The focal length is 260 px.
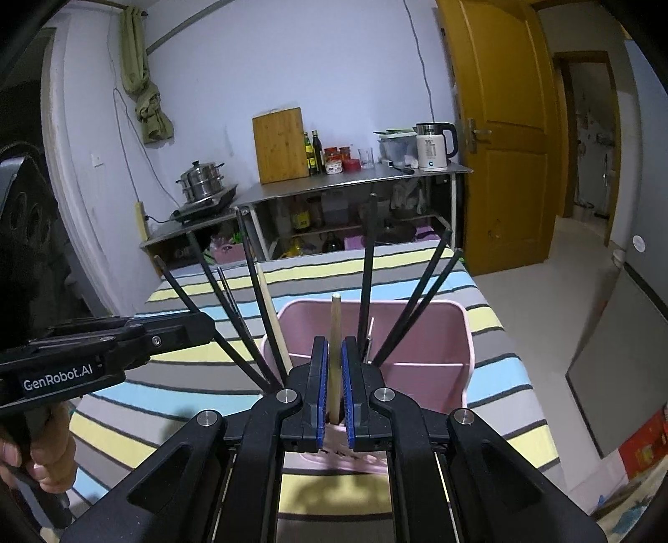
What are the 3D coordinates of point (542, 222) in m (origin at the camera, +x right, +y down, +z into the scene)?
(1.439, -0.396, 1.290)

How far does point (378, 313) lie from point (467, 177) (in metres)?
1.306

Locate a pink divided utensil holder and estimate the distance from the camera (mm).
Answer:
[422, 334], 202 mm

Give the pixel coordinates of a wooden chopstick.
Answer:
(335, 334)

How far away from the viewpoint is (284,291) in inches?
19.18

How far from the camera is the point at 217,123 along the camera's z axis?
129.5 centimetres

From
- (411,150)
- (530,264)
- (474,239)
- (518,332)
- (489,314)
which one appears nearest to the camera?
(489,314)

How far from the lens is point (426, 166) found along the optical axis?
1.071 m

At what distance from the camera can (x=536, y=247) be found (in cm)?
139.2

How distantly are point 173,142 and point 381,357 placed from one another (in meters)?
1.882

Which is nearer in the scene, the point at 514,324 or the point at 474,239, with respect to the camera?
the point at 514,324

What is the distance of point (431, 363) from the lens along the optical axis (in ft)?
0.687

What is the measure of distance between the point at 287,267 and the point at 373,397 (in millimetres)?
502

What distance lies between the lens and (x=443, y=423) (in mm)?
66

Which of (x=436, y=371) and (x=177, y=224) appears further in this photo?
(x=177, y=224)

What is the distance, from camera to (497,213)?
49.66 inches

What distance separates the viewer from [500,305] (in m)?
1.236

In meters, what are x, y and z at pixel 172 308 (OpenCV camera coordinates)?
(-0.371, 0.065, 0.513)

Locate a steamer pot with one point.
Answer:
(203, 182)

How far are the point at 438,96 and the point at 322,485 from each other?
182.2 centimetres
